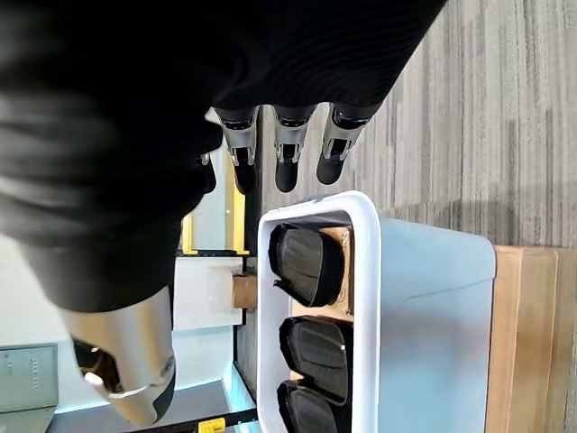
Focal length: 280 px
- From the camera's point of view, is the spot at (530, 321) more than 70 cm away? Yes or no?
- no
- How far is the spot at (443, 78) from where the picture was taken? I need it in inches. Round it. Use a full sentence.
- Along the camera's viewing axis, the spot at (443, 78) is 27 in out.
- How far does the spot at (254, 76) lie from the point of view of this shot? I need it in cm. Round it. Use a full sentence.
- The spot at (254, 76) sits 6 cm from the camera.
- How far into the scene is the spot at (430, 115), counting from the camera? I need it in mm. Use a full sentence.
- In this image, the depth of the spot at (430, 115) is roughly 731 mm.
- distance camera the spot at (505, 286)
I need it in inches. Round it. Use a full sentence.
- From the viewpoint of this photo, the spot at (505, 286) is 17 in away.
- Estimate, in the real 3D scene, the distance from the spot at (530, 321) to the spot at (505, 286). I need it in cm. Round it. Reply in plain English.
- Straight-line distance, the spot at (530, 321) to the spot at (505, 286): 7 cm.
